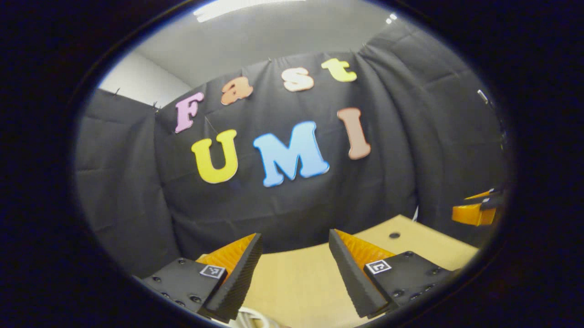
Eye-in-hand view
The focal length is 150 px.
Q: The spot at pixel (205, 240) — depth? A rough figure will do.
A: 87 cm
Q: The spot at pixel (278, 228) — depth? A rough figure will do.
A: 86 cm
Q: The spot at pixel (383, 163) — depth? A rough figure will do.
A: 86 cm
Q: The spot at pixel (234, 234) — depth? A rough figure will do.
A: 87 cm
Q: The spot at pixel (377, 199) — depth? A rough figure will do.
A: 84 cm
Q: The spot at pixel (230, 127) — depth? A rough figure will do.
A: 100 cm
